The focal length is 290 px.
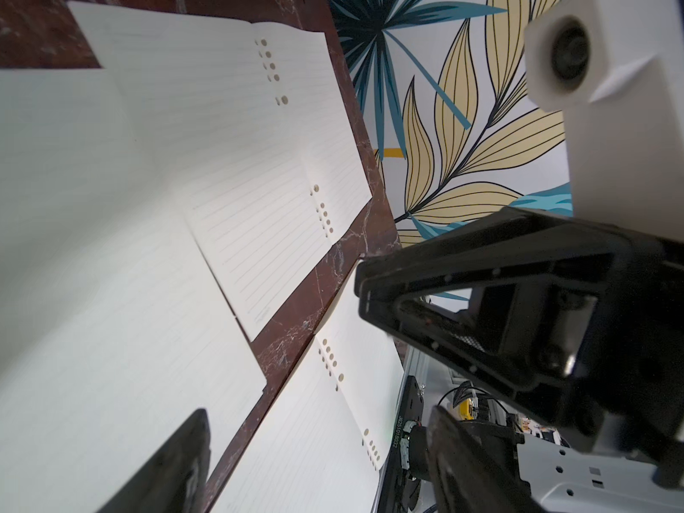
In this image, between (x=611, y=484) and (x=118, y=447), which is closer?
(x=118, y=447)

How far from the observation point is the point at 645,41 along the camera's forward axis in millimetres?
88

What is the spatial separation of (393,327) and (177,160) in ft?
0.536

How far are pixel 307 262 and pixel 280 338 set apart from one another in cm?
7.6

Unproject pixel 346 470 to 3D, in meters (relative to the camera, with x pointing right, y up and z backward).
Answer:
(0.003, -0.213, -0.306)

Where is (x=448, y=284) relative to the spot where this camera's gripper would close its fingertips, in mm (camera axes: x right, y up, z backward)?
(46, 41, -13)

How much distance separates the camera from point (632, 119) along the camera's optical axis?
10.1 centimetres

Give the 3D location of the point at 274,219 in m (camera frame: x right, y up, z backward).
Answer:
(-0.061, 0.030, -0.250)

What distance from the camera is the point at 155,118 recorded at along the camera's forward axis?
0.166 meters

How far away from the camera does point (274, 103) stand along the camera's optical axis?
0.266m

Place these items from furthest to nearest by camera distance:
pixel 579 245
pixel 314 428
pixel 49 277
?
1. pixel 314 428
2. pixel 49 277
3. pixel 579 245

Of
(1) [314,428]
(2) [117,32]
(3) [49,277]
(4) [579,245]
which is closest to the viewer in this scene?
(4) [579,245]

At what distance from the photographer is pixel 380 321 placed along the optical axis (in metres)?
0.115

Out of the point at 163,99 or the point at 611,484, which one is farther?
the point at 611,484

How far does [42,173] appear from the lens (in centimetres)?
11.8

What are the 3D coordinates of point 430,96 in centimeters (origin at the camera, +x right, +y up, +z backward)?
(13.9, 24.0, -47.5)

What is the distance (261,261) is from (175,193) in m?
0.082

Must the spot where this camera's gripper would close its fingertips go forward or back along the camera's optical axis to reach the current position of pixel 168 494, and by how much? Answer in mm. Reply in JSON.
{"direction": "back", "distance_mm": 29}

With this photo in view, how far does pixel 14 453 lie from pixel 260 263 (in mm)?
158

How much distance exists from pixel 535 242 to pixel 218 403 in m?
0.193

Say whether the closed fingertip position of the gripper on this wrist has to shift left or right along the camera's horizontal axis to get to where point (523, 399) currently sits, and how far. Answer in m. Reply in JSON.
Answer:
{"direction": "right", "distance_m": 0.074}

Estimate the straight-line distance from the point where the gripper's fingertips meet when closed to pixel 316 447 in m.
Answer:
0.211

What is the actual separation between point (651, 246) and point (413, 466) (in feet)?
1.369

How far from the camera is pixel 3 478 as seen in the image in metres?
0.099

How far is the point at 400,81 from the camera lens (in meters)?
0.479

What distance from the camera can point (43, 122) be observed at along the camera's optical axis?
12.0cm

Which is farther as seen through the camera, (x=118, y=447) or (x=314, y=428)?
(x=314, y=428)
